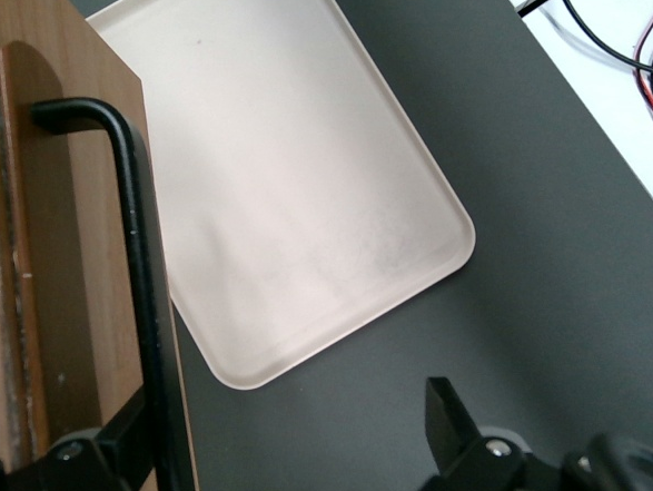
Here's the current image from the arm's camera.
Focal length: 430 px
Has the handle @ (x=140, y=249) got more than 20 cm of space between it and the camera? No.
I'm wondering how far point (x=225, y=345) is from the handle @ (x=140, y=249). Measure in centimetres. 29.0 cm.
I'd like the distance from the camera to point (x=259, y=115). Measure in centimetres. 41.2 cm.
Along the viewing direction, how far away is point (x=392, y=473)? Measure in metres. 0.392 m.
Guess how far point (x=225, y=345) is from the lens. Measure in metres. 0.398 m.
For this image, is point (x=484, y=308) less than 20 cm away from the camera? No.
